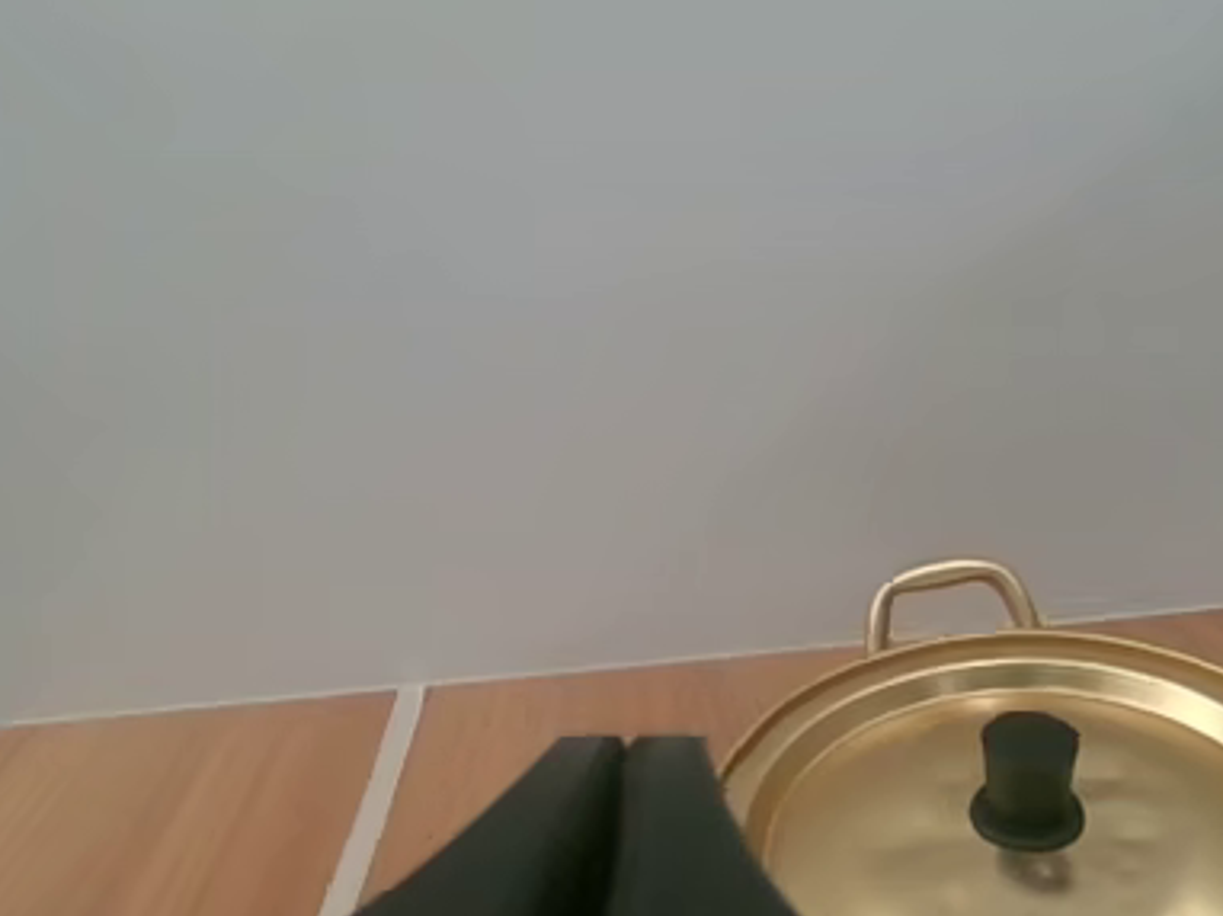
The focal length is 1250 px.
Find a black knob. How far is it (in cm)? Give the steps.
Pixel: (1029, 808)
Edge pixels: (1027, 712), (1027, 850)
Span in the image = 850 - 712 = 138 px
Real span ≈ 3.2 cm
Distance from the camera = focal length · real span / span in the image = 1250 · 3.2 / 138 = 29.0 cm
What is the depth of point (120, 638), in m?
0.51
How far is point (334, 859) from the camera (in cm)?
43.0
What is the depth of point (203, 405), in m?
0.47
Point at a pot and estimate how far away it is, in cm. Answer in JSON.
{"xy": [1083, 850], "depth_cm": 29.3}
